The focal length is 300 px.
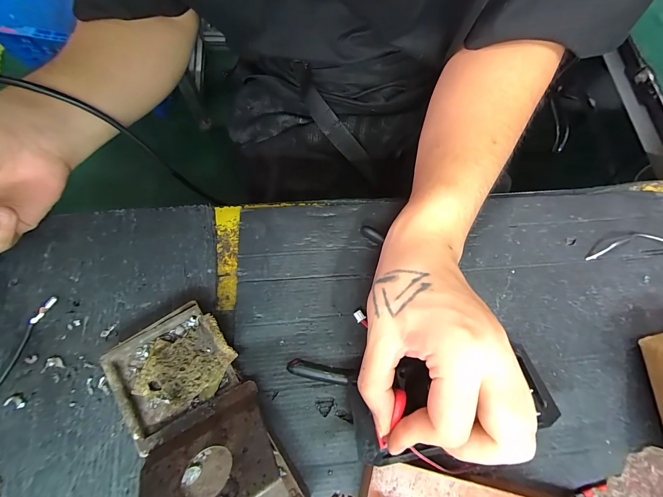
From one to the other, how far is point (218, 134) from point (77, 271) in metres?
1.042

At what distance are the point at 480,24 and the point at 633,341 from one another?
287mm

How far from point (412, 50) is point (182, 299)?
1.026 ft

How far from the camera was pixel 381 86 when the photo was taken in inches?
13.79

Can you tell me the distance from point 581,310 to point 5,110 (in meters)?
0.469

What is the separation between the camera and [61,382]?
0.211 metres

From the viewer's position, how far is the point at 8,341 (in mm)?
213

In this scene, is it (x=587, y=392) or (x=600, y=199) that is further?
(x=600, y=199)

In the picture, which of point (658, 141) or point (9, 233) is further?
point (658, 141)

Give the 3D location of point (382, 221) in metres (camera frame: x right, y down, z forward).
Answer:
(0.045, -0.024, 0.266)

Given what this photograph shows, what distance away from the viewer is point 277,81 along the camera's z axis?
37.5 centimetres

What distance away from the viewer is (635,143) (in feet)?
3.275

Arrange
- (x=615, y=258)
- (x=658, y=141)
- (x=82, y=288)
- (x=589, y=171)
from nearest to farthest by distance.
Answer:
(x=82, y=288) → (x=615, y=258) → (x=658, y=141) → (x=589, y=171)

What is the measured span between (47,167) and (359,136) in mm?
295

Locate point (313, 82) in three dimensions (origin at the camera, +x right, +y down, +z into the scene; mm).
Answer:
(-22, -195, 349)

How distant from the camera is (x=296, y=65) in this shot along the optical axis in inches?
14.49

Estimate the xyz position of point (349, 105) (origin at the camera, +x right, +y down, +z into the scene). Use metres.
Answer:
(0.021, -0.171, 0.356)

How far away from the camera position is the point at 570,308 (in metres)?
0.257

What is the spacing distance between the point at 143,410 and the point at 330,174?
0.292 metres

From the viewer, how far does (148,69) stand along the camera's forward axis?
30.1cm

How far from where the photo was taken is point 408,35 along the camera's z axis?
0.278 meters

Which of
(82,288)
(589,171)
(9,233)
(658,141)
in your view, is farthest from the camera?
(589,171)

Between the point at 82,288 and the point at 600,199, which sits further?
the point at 600,199
